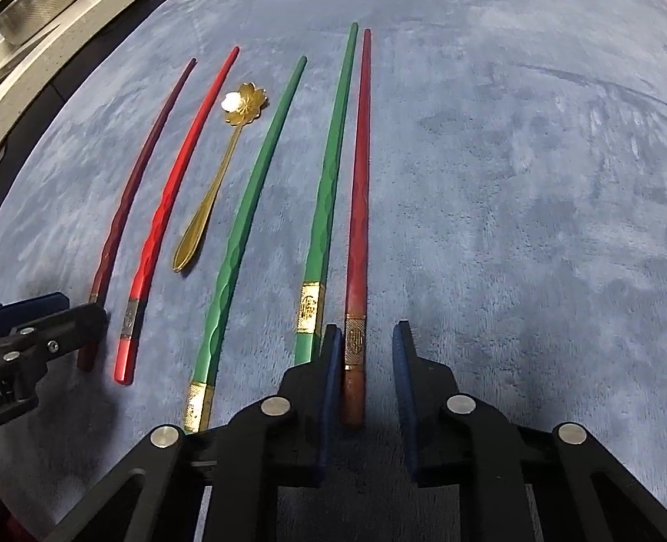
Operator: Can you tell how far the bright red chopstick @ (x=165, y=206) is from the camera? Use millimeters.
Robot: Roughly 176 millimeters
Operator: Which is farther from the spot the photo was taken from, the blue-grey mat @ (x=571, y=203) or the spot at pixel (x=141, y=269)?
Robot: The spot at pixel (x=141, y=269)
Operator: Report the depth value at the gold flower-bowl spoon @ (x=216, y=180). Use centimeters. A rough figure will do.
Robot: Roughly 18 centimeters
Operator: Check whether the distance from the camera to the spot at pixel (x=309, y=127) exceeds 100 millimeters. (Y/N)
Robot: Y
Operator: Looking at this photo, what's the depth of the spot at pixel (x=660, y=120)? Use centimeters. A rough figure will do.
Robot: Roughly 14 centimeters
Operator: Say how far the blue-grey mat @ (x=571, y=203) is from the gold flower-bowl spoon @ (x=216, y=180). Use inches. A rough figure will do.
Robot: Roughly 7 inches
